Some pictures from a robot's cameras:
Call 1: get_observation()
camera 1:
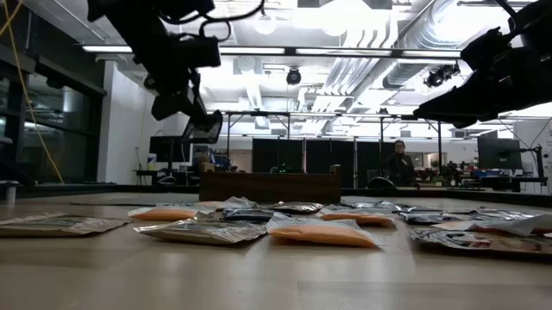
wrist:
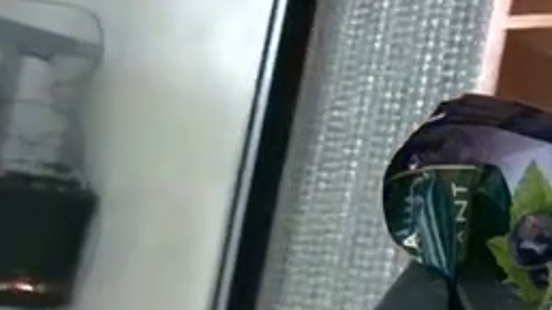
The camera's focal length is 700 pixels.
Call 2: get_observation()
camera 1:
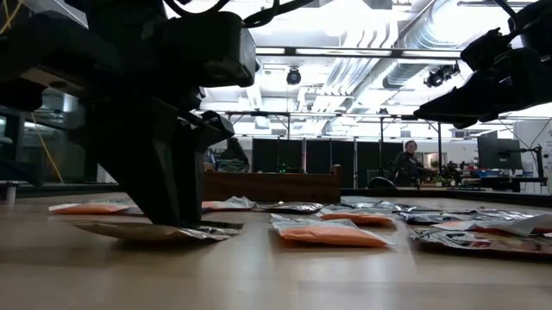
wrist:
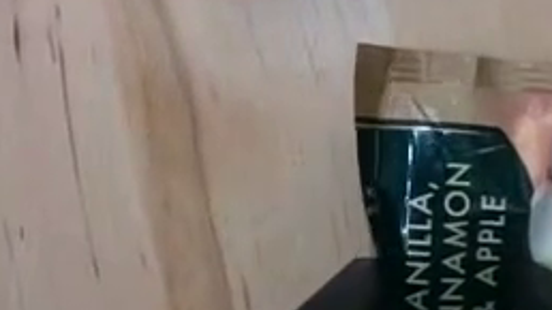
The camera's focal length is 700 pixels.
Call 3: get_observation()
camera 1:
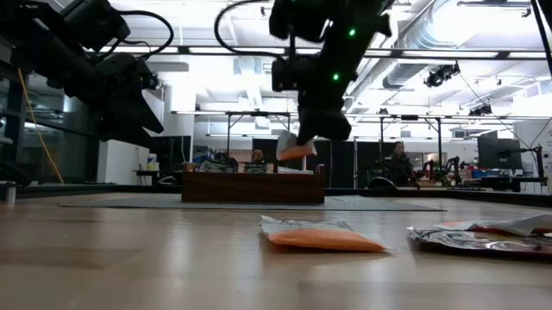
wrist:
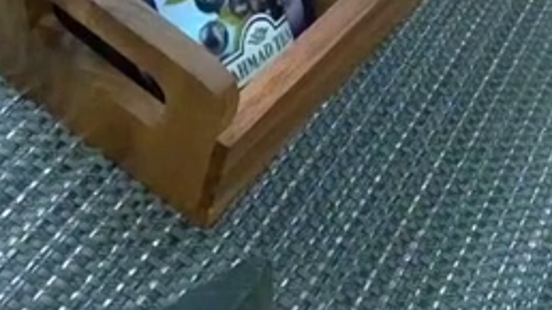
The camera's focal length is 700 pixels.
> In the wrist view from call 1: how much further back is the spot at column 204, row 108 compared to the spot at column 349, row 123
Around 1.81 m
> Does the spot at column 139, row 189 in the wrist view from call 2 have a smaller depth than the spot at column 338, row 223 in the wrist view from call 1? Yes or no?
Yes
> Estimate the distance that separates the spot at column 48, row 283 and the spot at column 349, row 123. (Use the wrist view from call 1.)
Around 2.48 m
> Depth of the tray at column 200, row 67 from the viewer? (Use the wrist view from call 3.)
Around 0.16 m
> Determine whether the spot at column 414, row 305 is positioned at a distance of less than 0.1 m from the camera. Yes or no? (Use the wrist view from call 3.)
No
